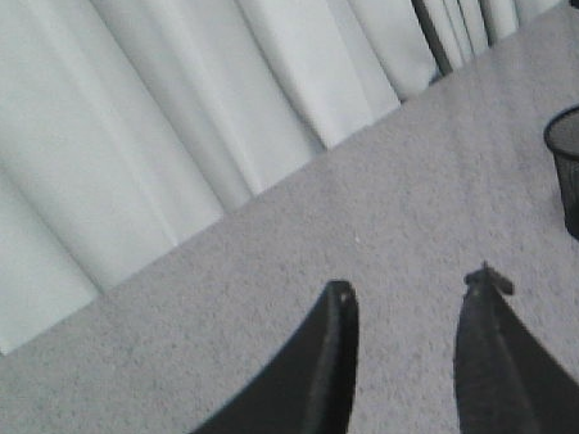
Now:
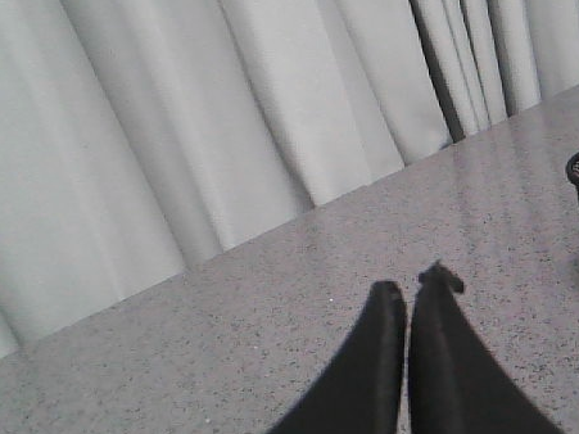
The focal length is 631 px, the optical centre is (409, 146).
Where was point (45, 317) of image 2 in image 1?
[116, 266]
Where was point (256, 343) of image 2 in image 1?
[302, 280]
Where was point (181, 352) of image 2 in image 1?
[242, 290]
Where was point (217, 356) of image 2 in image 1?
[273, 293]
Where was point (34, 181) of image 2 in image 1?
[91, 159]
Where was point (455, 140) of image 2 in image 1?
[443, 73]
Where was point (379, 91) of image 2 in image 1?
[372, 36]
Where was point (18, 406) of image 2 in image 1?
[118, 343]
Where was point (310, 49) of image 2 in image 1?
[309, 11]
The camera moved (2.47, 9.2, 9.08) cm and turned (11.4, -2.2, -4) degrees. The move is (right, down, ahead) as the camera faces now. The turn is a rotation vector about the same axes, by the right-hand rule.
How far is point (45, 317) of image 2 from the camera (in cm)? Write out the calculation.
In image 1: (116, 266)
Lens distortion: small
Corrected for the turn = (116, 266) rotated by (-11.4, 2.2, 4) degrees = (117, 378)
Disparity in x = 117 − 45 = 72 px
Pixels from centre = 117 − 409 = -292 px
Depth = (focal length × move right − pixels from centre × move ahead) ÷ disparity = (631 × 2.47 − (-292) × 9.08) ÷ 72 = (1558.57 − (-2651.36)) ÷ 72 = 4209.93 ÷ 72 = 58.5 cm
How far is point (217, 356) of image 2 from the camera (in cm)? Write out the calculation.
In image 1: (273, 293)
Lens distortion: small
Corrected for the turn = (273, 293) rotated by (-11.4, 2.2, 4) degrees = (275, 422)
Disparity in y = 422 − 356 = 66 px
Pixels from centre = 422 − 146 = 276 px
Depth = (focal length × move down − pixels from centre × move ahead) ÷ disparity = (631 × 9.2 − 276 × 9.08) ÷ 66 = (5805.2 − 2506.08) ÷ 66 = 3299.12 ÷ 66 = 50.0 cm
